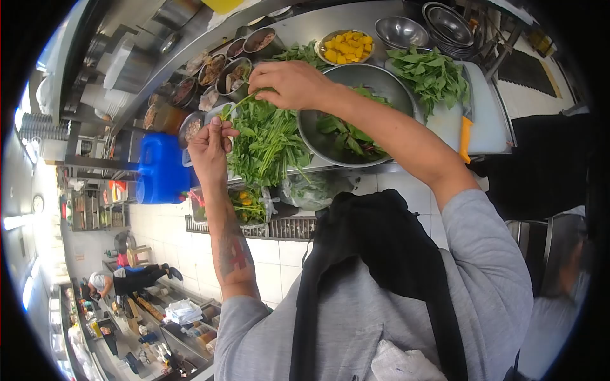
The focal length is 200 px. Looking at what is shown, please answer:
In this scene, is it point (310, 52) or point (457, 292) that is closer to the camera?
point (457, 292)

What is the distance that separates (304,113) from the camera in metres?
0.553

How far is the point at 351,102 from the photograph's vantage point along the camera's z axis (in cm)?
25.9

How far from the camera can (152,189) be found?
2.036 feet

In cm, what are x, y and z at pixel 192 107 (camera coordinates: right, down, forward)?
(-52.0, -41.9, 73.0)

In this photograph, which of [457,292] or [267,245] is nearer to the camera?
[457,292]

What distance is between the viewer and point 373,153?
504 millimetres

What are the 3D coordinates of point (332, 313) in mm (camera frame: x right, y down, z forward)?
(36, 146, 212)

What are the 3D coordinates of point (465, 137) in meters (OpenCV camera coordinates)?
(0.479, -0.178, 0.406)

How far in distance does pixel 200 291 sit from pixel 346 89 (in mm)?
2695

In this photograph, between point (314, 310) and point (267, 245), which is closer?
point (314, 310)

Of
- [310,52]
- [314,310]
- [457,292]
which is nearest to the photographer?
[457,292]

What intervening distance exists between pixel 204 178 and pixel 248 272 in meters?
0.225

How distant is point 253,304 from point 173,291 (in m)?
2.902

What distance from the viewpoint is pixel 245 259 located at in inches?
15.29

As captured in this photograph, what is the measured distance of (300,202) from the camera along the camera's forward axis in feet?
3.529

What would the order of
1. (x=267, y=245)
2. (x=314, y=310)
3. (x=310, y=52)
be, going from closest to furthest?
(x=314, y=310)
(x=310, y=52)
(x=267, y=245)

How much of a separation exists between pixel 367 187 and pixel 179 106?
126.7 cm

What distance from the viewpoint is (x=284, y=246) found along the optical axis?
1.599m

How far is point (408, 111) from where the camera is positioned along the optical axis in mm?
462

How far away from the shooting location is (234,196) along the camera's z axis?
1219 mm

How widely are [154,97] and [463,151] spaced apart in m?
1.703

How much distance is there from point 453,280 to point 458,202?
0.105m
